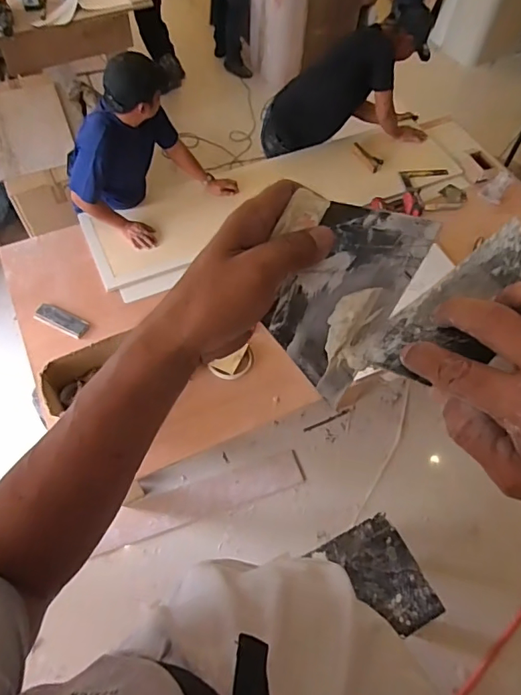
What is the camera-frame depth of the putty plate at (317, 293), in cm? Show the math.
Edge pixels: (434, 222), (332, 407)
True size across the view ≈ 13.9 cm
Size in pixels = √((434 − 332)² + (407 − 222)²) = 211 px
Focal length ≈ 490 px
Depth = focal length × true size ÷ size in pixels = 490 × 13.9 ÷ 211 = 32.3 cm
